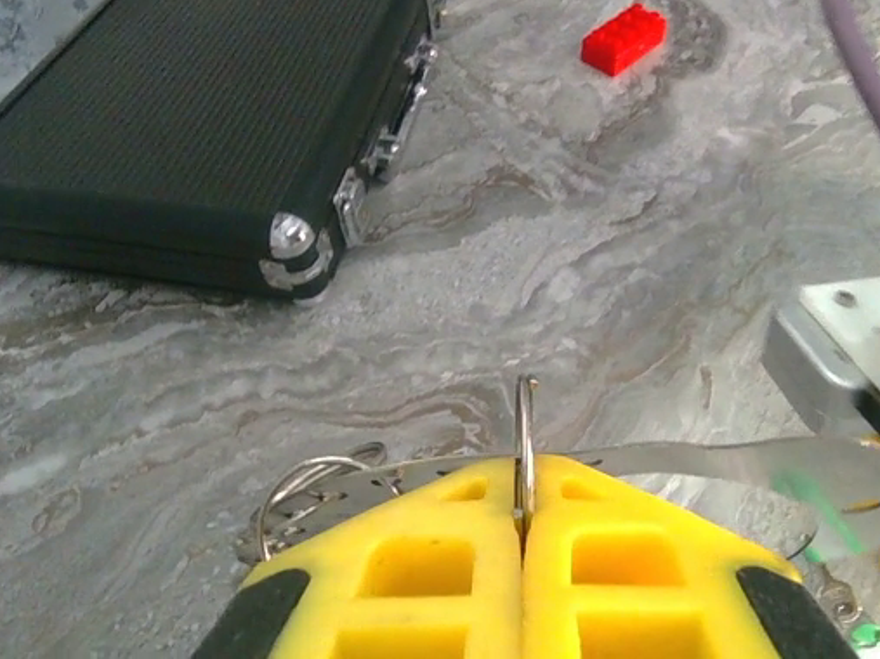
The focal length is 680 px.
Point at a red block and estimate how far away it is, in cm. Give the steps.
Pixel: (632, 33)
Endpoints: (610, 20), (638, 60)
Apparent size = sqrt((638 - 610)^2 + (60 - 20)^2) = 49 px
Actual size: about 3.6 cm
Depth = focal length * actual size / apparent size = 680 * 3.6 / 49 = 50.0 cm
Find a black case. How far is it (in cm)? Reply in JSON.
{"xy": [200, 139], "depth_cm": 35.2}
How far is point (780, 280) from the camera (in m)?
0.383
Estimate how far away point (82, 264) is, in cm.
35.9
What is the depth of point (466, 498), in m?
0.081
